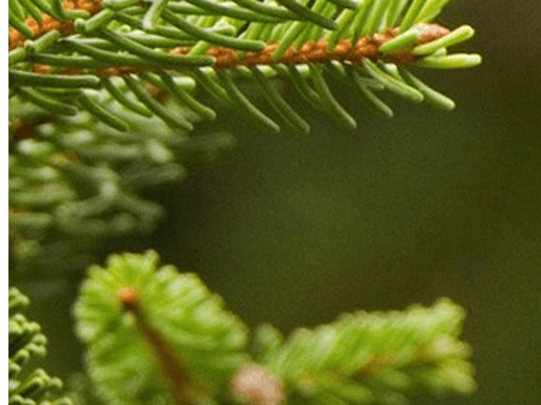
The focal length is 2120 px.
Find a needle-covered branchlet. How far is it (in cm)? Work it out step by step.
Position in the image: (284, 57)
Edges: (35, 71), (450, 31)
Apparent span = sqrt((450 - 35)^2 + (71 - 31)^2) = 417 px
Physical span ≈ 6.6 cm
Depth = focal length * physical span / apparent span = 2120 * 6.6 / 417 = 33.6 cm
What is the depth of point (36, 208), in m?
0.436
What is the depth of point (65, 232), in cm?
44.6
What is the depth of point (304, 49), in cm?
33.9
